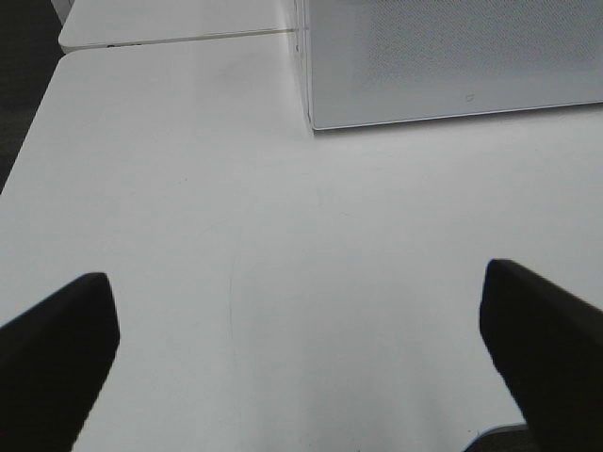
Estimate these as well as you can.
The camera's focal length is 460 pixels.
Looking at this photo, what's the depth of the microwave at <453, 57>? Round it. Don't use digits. forty-six centimetres
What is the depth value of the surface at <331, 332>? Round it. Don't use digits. thirty-seven centimetres
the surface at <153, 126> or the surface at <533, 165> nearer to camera the surface at <533, 165>
